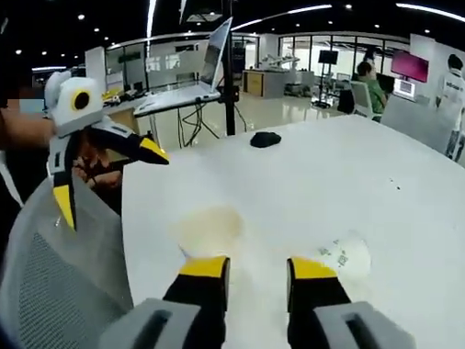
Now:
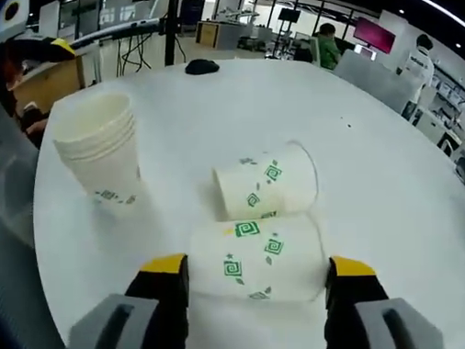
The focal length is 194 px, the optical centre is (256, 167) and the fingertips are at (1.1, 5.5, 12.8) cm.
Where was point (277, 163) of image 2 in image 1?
[338, 237]
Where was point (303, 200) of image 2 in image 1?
[361, 270]
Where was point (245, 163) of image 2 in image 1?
[314, 242]
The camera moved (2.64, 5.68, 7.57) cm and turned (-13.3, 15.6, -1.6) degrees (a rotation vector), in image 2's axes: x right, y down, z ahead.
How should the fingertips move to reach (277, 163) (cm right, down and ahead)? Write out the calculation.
Same point in image 1: (338, 237)
Lens distortion: too large to triangulate
Depth ≈ 16.5 cm
Right of the camera = (x - centre x) × depth / focal length = (277 - 256) × 16.5 / 194 = 1.8 cm
Down from the camera = (y - centre y) × depth / focal length = (163 - 167) × 16.5 / 194 = -0.3 cm
From the fingertips = (right, down, depth) - fingertips = (1.8, -0.3, 16.5) - (1.1, 5.5, 12.8) = (0.7, -5.8, 3.7) cm
Between the fingers? no
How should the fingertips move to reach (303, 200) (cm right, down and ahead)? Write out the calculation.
Same point in image 1: (361, 270)
Lens distortion: too large to triangulate
Depth ≈ 16.9 cm
Right of the camera ≈ 4.2 cm
Down from the camera ≈ 3.0 cm
From the fingertips = (right, down, depth) - fingertips = (4.2, 3.0, 16.9) - (1.1, 5.5, 12.8) = (3.1, -2.5, 4.1) cm
Between the fingers? no
